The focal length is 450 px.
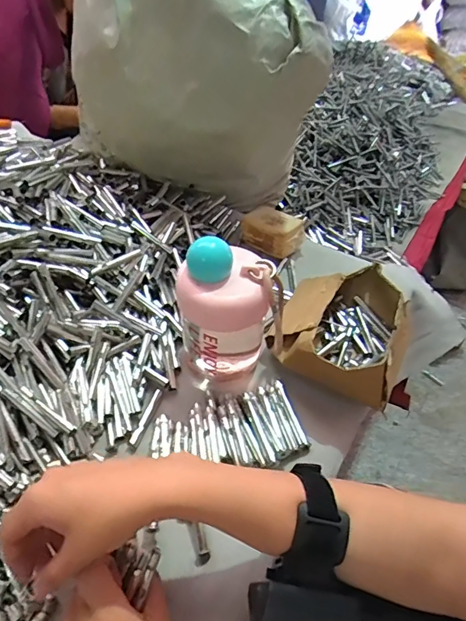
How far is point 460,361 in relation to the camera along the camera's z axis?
4.747ft

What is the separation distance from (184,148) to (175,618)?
543 mm

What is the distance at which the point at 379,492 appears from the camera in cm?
32.9

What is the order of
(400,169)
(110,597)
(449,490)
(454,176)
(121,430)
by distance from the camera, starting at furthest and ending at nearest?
(454,176) → (400,169) → (449,490) → (121,430) → (110,597)

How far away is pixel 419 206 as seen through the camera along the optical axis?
1.218m

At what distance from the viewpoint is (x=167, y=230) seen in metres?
0.627

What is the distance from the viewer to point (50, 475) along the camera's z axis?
0.307 m

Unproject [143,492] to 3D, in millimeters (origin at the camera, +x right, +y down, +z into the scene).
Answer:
(-56, 114, 282)

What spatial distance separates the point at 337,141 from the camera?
111.1cm

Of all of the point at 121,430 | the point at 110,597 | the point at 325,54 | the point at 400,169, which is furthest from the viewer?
the point at 400,169

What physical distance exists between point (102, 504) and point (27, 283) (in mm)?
302

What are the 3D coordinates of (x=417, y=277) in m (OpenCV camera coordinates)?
(0.281, -0.051, 0.685)

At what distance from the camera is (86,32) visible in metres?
0.601

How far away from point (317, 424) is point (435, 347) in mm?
301

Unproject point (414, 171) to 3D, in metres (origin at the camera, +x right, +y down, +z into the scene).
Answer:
(0.540, -0.413, 1.335)

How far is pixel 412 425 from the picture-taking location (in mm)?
1257

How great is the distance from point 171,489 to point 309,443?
19.6cm

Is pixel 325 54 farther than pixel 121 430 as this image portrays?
Yes

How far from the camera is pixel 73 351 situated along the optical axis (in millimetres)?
477

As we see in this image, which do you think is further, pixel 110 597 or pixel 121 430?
pixel 121 430

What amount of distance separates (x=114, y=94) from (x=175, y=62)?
4.89 inches

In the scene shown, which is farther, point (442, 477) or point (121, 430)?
point (442, 477)

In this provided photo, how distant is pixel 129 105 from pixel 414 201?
890 millimetres
